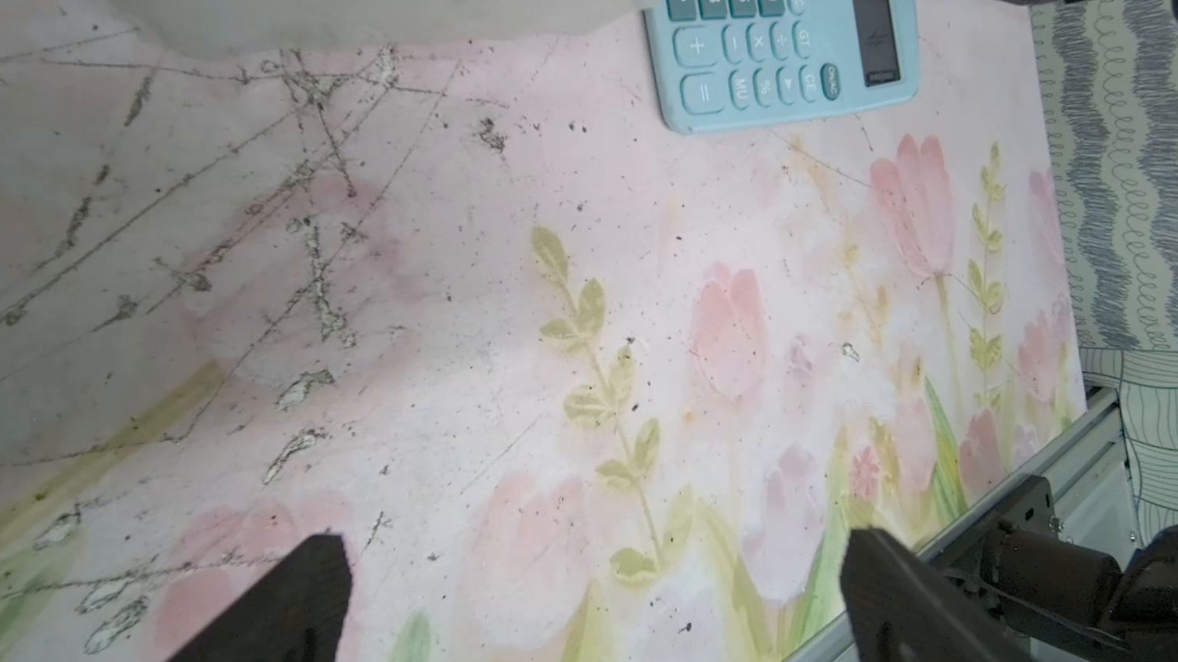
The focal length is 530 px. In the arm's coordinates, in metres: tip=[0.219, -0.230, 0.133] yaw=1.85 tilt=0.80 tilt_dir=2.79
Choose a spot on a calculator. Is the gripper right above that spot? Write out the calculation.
Calculator: at (786, 39)
Going straight down, the gripper lands at: (433, 453)
Gap right in the image ≈ 0.160 m
Gap up in the image ≈ 0.181 m
Image right, in the arm's axes = (cos(yaw), sin(yaw)) = (cos(1.85), sin(1.85)) = (-0.276, 0.961)
Image up, in the arm's axes = (-sin(yaw), cos(yaw)) = (-0.961, -0.276)
Move = gap right * image right + gap up * image up = 0.160 * (-0.276, 0.961) + 0.181 * (-0.961, -0.276) = (-0.218, 0.104) m
New position = tip + move = (0.219, -0.230) + (-0.218, 0.104) = (0.001, -0.126) m
Distance to move = sqrt((-0.218)^2 + 0.104^2) = 0.242 m
Lined up (within 0.02 m)? 0.242 >= 0.02, so no
